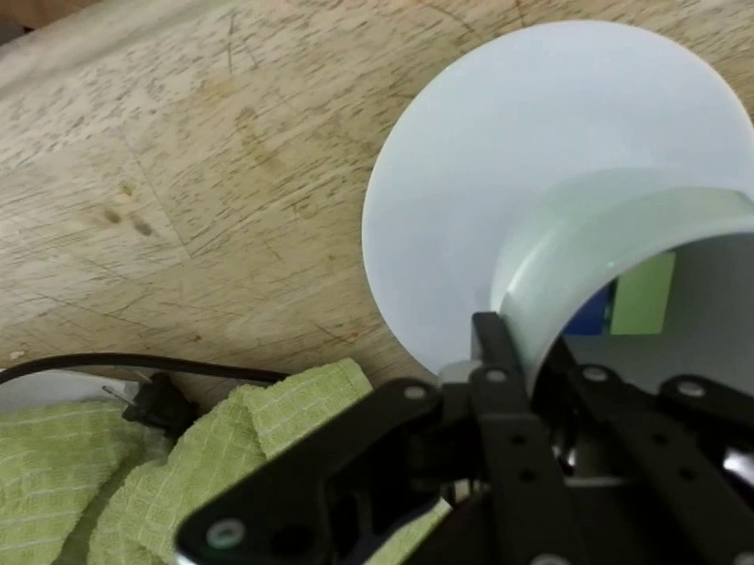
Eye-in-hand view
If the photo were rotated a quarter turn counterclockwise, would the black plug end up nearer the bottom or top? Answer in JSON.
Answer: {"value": "bottom"}
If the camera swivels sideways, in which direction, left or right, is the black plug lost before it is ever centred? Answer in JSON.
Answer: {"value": "right"}
